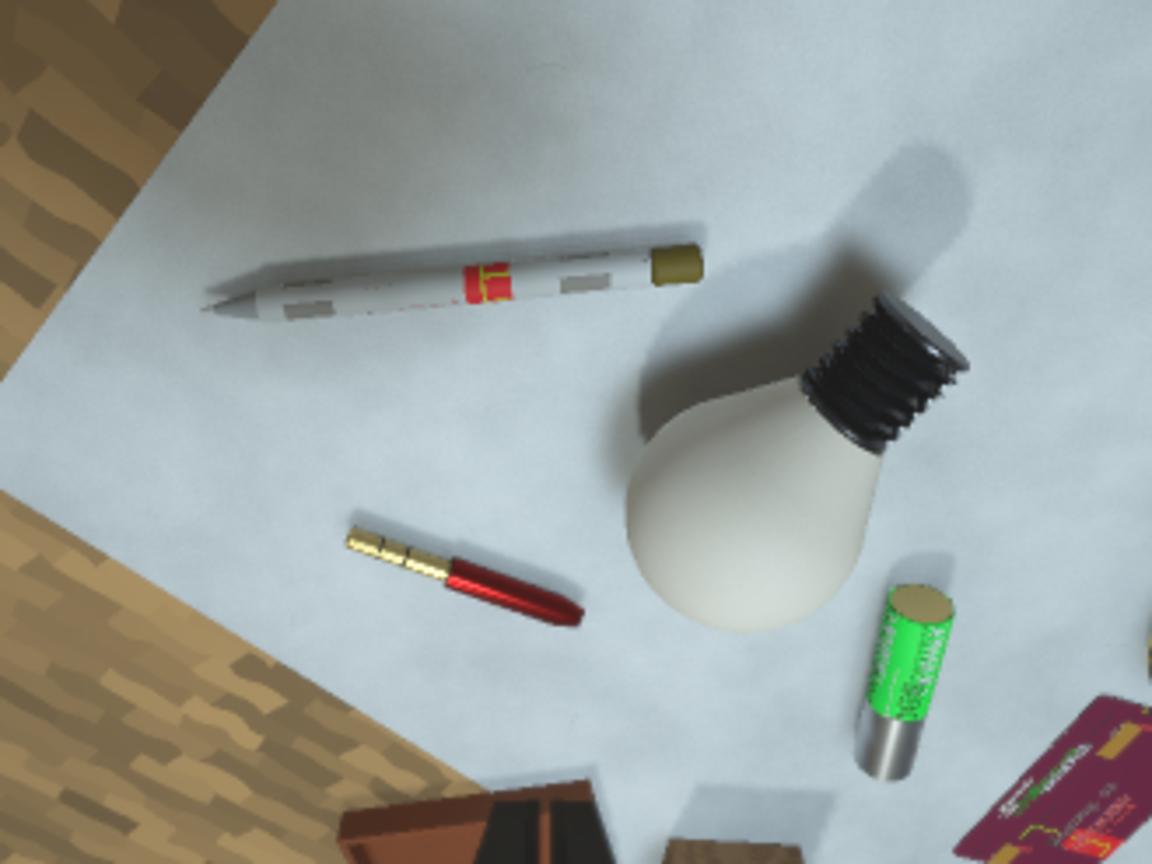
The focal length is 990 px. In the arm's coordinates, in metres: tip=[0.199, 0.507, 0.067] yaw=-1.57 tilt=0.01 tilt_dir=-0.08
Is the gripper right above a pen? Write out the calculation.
Pen: at (467, 285)
Where the gripper would land: (547, 293)
Gap right in the image ≈ -0.018 m
Gap up in the image ≈ 0.001 m
Image right, in the arm's axes = (cos(yaw), sin(yaw)) = (cos(-1.57), sin(-1.57)) = (0.001, -1.000)
Image up, in the arm's axes = (-sin(yaw), cos(yaw)) = (1.000, 0.001)
Move = gap right · image right + gap up · image up = -0.018 · (0.001, -1.000) + 0.001 · (1.000, 0.001) = (0.001, 0.018) m
Target = tip + move = (0.199, 0.507) + (0.001, 0.018) = (0.200, 0.525) m
Length of the move = √(0.001² + 0.018²) = 0.018 m
Lined up (within 0.02 m)? 0.018 < 0.02, so yes
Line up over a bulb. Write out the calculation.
Bulb: at (782, 477)
Where the gripper would land: (547, 293)
Gap right in the image ≈ 0.050 m
Gap up in the image ≈ -0.026 m
Image right, in the arm's axes = (cos(yaw), sin(yaw)) = (cos(-1.57), sin(-1.57)) = (0.001, -1.000)
Image up, in the arm's axes = (-sin(yaw), cos(yaw)) = (1.000, 0.001)
Move = gap right · image right + gap up · image up = 0.050 · (0.001, -1.000) + (-0.026) · (1.000, 0.001) = (-0.026, -0.050) m
Target = tip + move = (0.199, 0.507) + (-0.026, -0.050) = (0.173, 0.457) m
Length of the move = √((-0.026)² + (-0.050)²) = 0.056 m
Lined up to begin with (within 0.02 m)? 0.056 ≥ 0.02, so no
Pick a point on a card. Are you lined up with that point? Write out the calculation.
Card: at (1087, 792)
Where the gripper would land: (547, 293)
Gap right in the image ≈ 0.185 m
Gap up in the image ≈ -0.183 m
Image right, in the arm's axes = (cos(yaw), sin(yaw)) = (cos(-1.57), sin(-1.57)) = (0.001, -1.000)
Image up, in the arm's axes = (-sin(yaw), cos(yaw)) = (1.000, 0.001)
Move = gap right · image right + gap up · image up = 0.185 · (0.001, -1.000) + (-0.183) · (1.000, 0.001) = (-0.183, -0.185) m
Target = tip + move = (0.199, 0.507) + (-0.183, -0.185) = (0.016, 0.322) m
Length of the move = √((-0.183)² + (-0.185)²) = 0.260 m
Lined up (within 0.02 m)? 0.260 ≥ 0.02, so no
